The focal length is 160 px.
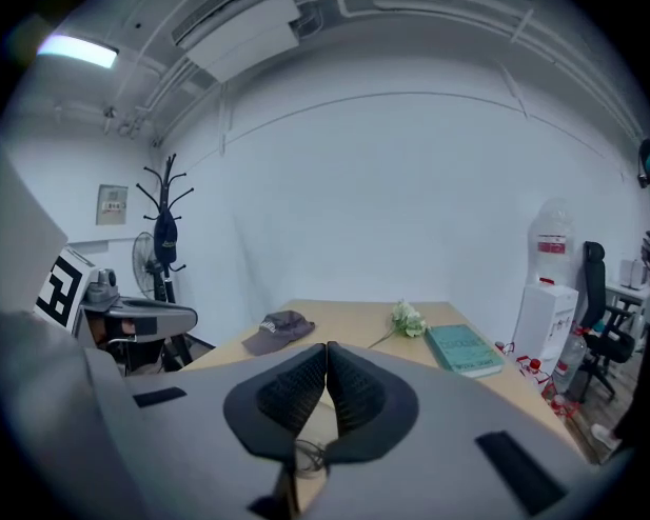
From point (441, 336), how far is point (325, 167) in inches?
46.93

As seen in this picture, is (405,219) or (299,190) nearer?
(405,219)

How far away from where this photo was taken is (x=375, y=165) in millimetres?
964

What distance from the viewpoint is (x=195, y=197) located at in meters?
1.537

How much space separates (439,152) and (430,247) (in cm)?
66.9

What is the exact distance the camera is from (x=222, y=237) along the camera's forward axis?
1.411 m

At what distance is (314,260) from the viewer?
1.128m

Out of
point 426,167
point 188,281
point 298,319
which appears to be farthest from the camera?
point 188,281

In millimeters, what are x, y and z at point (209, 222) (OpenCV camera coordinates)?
(-1230, -403, 1466)

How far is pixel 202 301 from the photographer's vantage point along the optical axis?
5.269 feet

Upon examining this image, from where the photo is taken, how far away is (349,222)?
1040 mm

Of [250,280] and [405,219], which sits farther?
[250,280]

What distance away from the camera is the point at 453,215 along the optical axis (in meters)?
0.849

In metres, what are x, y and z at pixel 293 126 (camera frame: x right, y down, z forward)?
(-0.263, -1.124, 1.114)

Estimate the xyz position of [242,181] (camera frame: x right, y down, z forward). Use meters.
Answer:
(-0.747, -0.719, 1.287)

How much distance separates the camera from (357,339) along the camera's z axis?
0.598 metres

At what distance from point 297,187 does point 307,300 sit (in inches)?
32.82

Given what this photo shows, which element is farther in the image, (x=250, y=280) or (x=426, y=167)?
(x=250, y=280)

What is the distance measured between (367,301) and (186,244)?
7.066ft

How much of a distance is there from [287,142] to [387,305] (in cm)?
144.8

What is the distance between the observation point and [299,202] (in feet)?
3.720

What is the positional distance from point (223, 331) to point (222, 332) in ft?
0.100

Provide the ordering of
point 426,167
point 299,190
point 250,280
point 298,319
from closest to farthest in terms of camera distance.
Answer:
1. point 298,319
2. point 426,167
3. point 299,190
4. point 250,280
